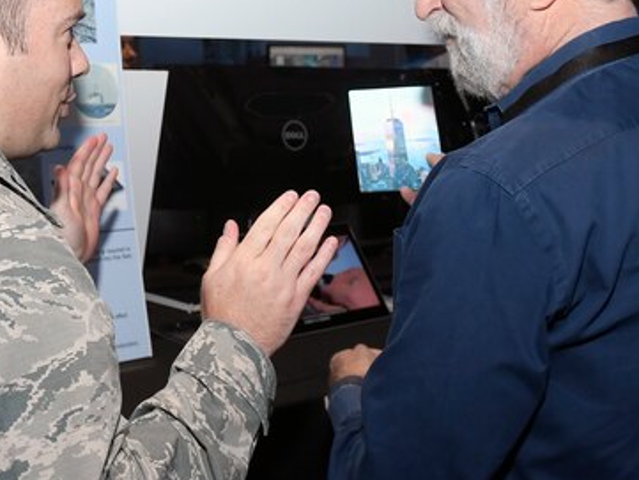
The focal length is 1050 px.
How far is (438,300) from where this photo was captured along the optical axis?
1070mm

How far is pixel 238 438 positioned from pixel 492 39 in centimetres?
56

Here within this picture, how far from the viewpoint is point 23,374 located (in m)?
0.91

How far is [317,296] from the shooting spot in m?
2.01

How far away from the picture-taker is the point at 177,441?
3.44 ft

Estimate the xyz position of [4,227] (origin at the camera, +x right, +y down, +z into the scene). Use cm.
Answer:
(-29, -1, 96)

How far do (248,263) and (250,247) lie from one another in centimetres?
2

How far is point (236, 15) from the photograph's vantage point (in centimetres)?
214

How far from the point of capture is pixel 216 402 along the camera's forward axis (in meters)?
1.09

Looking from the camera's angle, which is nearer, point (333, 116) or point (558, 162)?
point (558, 162)

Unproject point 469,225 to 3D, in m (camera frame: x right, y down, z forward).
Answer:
(0.15, -0.01, 1.06)

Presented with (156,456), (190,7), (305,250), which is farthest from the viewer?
(190,7)

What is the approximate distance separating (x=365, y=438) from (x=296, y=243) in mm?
240

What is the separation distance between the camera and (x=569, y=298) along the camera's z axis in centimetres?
109

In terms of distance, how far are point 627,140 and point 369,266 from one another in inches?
39.8

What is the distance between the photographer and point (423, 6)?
1.34 m

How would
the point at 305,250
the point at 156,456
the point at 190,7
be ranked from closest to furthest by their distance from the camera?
1. the point at 156,456
2. the point at 305,250
3. the point at 190,7

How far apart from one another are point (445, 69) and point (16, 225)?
1.48m

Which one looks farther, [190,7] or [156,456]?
[190,7]

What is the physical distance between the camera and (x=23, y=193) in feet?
3.53

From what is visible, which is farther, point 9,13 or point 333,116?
point 333,116

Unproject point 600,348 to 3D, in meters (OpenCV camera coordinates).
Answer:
(0.30, 0.11, 1.12)

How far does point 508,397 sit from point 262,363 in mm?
270
